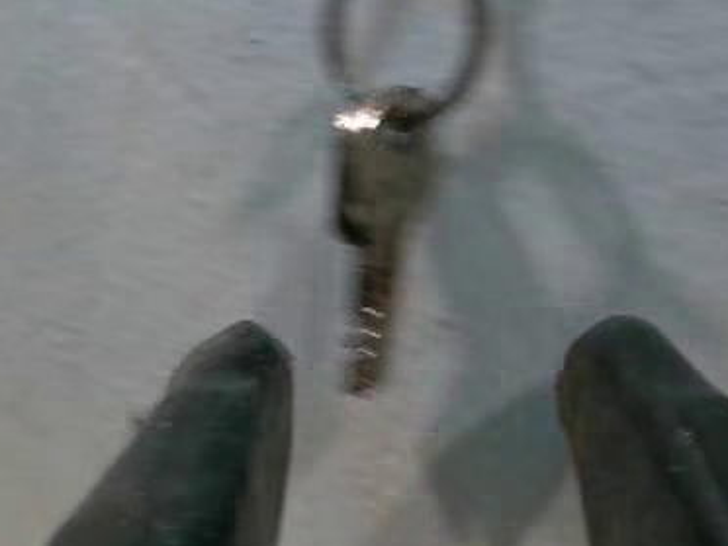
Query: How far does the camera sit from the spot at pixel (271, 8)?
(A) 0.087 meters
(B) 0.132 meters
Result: (B)
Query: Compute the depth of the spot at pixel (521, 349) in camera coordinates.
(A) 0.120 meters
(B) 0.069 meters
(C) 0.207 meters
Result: (A)
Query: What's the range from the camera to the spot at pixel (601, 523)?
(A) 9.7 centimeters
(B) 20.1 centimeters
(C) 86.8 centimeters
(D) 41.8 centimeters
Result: (A)
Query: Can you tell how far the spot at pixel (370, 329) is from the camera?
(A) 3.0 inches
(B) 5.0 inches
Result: (B)
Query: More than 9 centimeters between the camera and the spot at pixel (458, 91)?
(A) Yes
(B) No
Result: (A)
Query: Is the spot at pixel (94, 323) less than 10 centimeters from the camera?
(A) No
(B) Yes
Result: (A)
